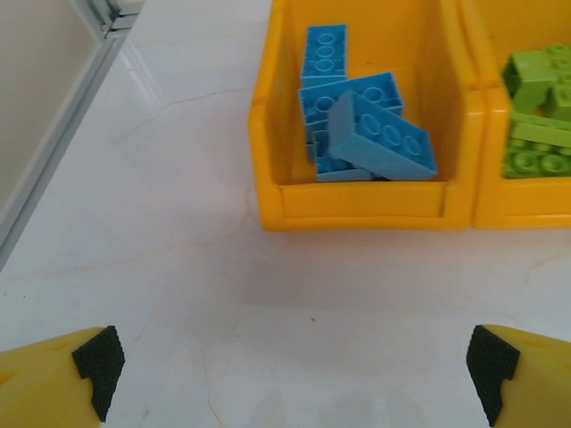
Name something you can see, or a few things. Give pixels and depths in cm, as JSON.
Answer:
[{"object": "metal rail", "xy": [62, 134], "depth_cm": 34.5}]

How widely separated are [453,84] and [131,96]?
28.9 cm

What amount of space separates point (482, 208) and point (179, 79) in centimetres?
29.0

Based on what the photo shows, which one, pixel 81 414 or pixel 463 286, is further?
pixel 463 286

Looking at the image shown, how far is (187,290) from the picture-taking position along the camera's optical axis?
23.1 cm

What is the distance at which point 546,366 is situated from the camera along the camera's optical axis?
0.067 meters

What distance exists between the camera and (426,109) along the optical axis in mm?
249

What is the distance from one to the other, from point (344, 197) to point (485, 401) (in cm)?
12.9

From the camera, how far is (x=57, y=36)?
1.338 ft

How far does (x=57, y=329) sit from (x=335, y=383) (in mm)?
184

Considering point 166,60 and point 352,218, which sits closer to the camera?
point 352,218

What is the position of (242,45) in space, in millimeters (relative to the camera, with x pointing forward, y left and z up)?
(355, 45, 172)

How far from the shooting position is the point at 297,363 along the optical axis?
0.199 m

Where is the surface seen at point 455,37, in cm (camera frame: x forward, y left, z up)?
(19.9, -9.7, 10.1)

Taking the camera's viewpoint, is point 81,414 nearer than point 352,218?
Yes

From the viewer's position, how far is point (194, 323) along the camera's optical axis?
219 mm

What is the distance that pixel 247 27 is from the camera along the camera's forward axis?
0.370 metres

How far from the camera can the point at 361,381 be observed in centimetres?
19.0
